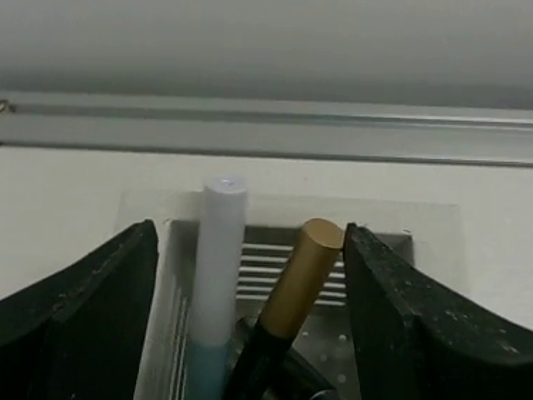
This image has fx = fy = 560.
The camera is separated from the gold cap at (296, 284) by 16 cm.
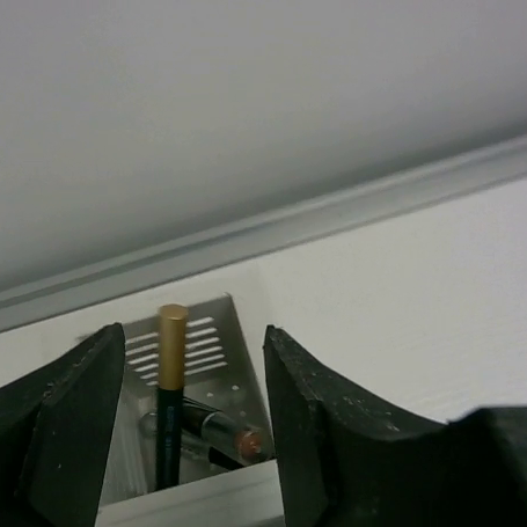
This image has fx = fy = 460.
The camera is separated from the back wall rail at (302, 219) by 40 cm.
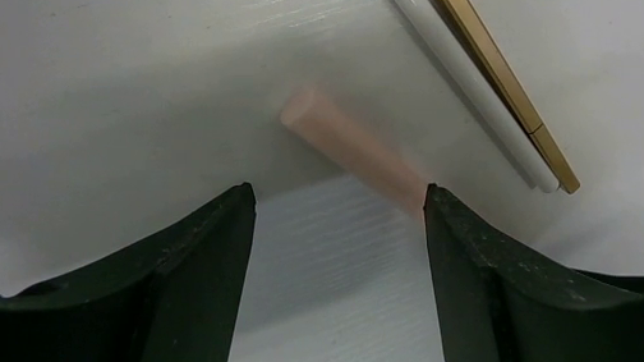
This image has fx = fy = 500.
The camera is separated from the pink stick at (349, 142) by 16 cm.
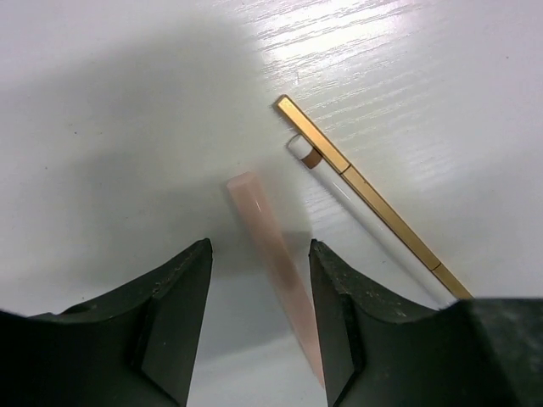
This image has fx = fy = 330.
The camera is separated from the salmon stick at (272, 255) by 16 cm.
